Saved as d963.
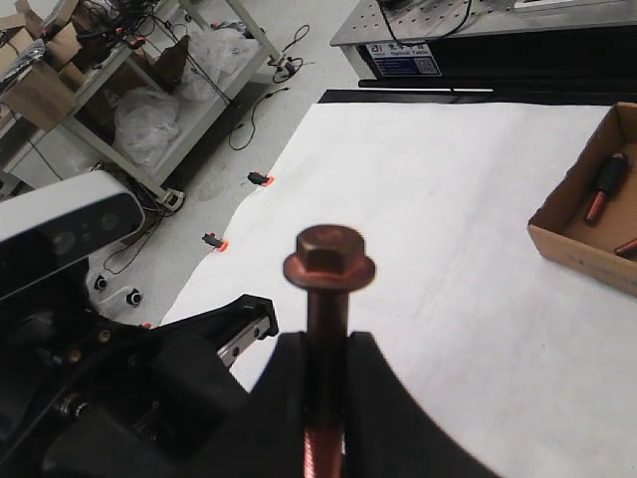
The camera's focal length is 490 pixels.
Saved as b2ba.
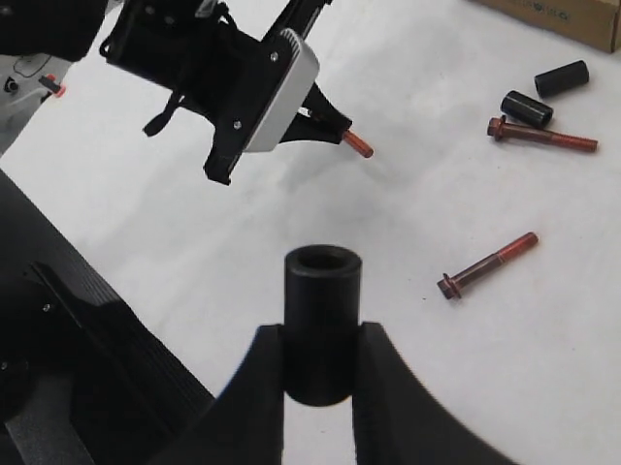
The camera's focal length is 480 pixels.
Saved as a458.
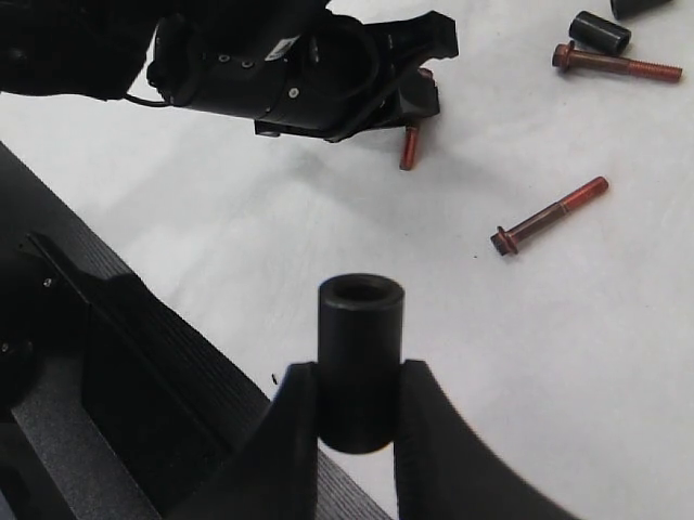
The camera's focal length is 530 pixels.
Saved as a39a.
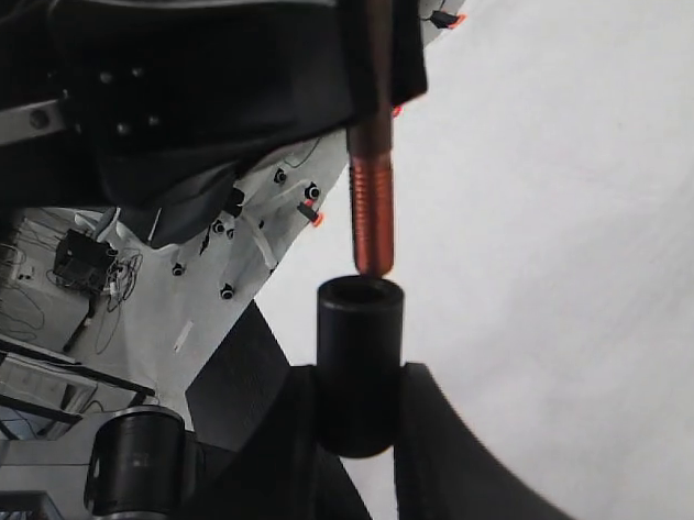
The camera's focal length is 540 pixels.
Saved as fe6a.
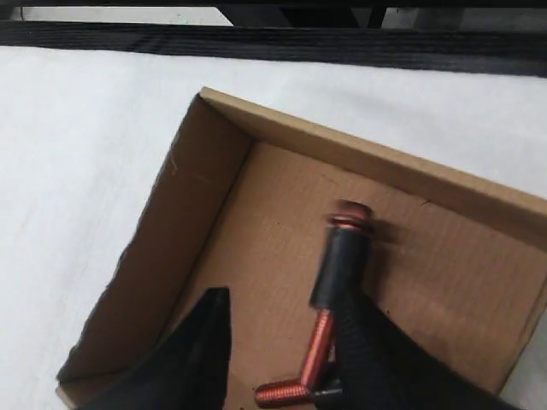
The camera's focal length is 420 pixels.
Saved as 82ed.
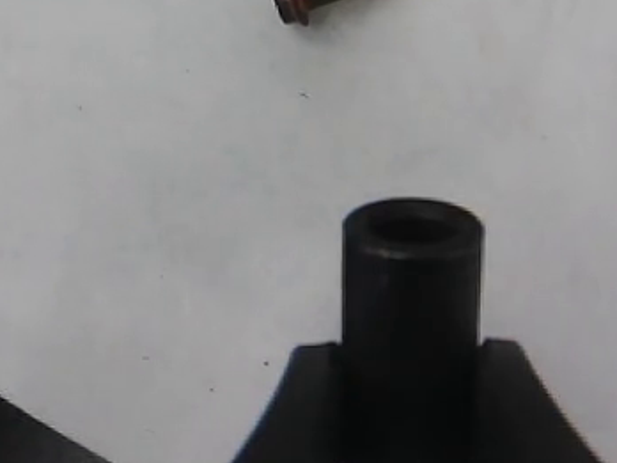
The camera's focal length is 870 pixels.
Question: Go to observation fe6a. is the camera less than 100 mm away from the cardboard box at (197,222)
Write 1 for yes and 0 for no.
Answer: 0

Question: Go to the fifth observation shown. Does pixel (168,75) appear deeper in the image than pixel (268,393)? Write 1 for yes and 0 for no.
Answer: 1

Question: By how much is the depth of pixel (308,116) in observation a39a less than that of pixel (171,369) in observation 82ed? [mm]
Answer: 275 mm.

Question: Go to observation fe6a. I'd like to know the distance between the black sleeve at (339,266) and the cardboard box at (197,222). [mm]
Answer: 84 mm.

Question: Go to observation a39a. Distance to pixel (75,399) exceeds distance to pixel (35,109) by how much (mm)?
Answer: 2833 mm.

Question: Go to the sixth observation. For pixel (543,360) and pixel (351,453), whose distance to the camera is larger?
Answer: Pixel (543,360).

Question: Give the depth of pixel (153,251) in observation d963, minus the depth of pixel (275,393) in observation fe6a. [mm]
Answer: 2234 mm.

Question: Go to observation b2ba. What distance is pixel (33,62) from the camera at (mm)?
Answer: 2290 mm.

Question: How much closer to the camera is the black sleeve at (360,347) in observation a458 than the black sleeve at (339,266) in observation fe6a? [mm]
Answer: 69 mm.

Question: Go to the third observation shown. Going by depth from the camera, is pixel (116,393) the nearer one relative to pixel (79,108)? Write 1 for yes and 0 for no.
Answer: 1

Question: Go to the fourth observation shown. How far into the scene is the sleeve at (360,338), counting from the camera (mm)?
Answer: 102 mm.

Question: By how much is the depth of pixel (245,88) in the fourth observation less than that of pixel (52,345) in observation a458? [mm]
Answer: 402 mm.

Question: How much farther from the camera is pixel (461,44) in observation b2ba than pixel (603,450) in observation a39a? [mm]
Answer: 105 mm.

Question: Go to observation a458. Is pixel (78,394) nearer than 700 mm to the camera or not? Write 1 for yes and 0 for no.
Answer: 1

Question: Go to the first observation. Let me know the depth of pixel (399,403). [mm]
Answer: 84 mm.

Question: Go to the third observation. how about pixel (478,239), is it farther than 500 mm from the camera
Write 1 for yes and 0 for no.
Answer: 0

